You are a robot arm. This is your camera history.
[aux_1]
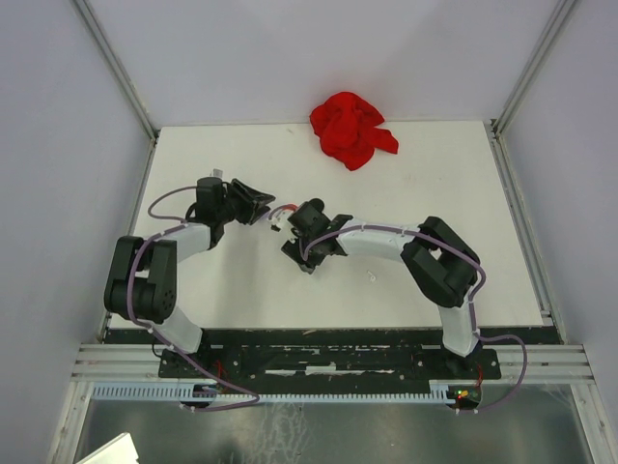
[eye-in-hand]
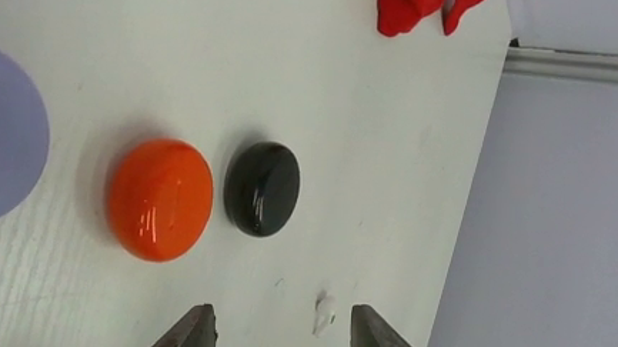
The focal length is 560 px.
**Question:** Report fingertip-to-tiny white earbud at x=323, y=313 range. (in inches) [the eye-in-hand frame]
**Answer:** ~10.5 in

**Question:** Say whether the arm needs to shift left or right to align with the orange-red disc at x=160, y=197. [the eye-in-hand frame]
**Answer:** Left

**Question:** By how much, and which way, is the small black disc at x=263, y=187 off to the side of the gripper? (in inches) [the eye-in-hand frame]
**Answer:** 0.4 in left

